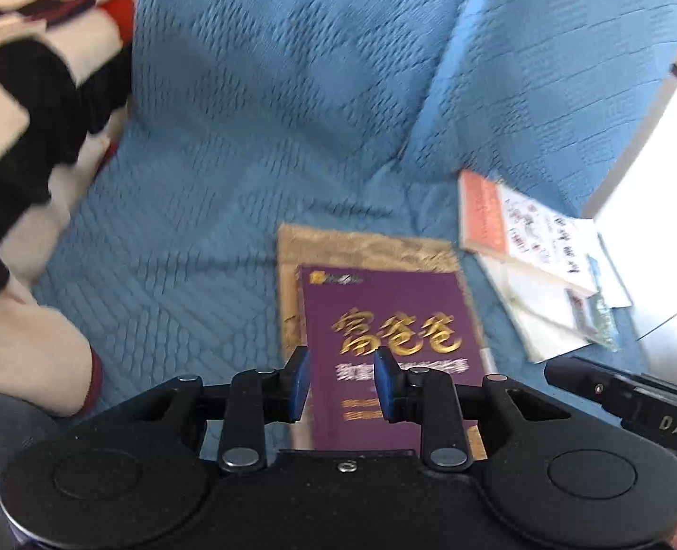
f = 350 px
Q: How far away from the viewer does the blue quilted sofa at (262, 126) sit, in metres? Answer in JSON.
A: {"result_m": 0.40}
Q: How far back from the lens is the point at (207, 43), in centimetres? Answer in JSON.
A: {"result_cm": 31}
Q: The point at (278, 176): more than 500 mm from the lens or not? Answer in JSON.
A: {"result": false}
